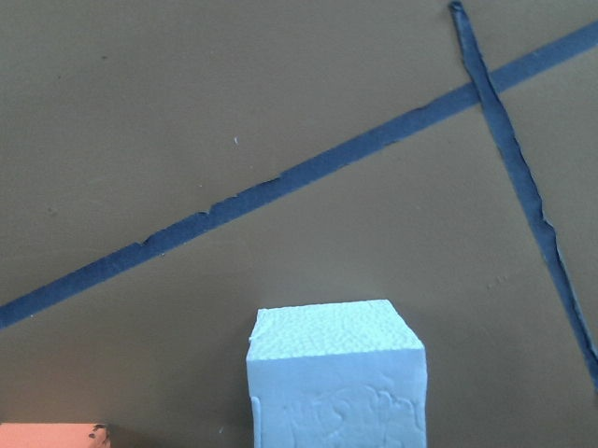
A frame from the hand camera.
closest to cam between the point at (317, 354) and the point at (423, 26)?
The point at (317, 354).
